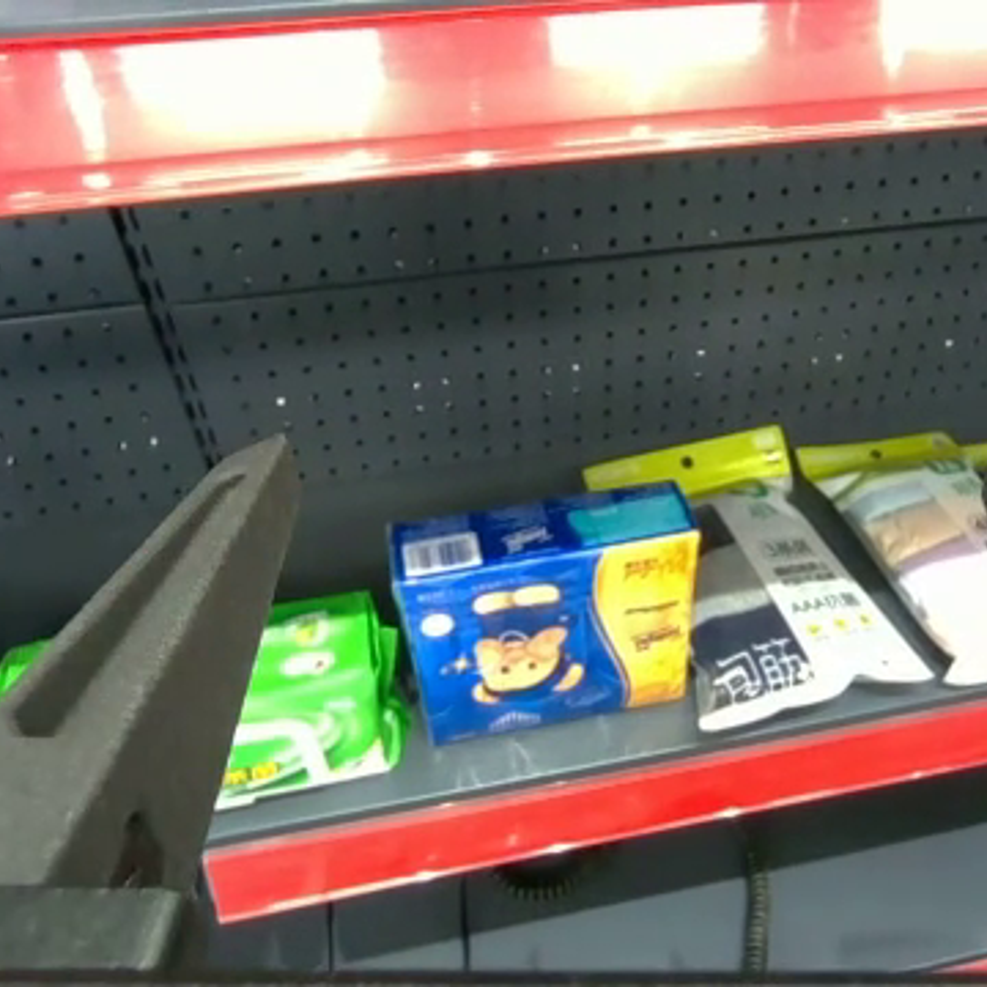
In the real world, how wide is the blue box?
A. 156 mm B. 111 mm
A. 156 mm
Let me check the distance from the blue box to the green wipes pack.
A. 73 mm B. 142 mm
B. 142 mm
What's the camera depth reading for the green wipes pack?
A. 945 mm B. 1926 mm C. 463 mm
C. 463 mm
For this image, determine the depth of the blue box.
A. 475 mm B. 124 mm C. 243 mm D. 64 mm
A. 475 mm
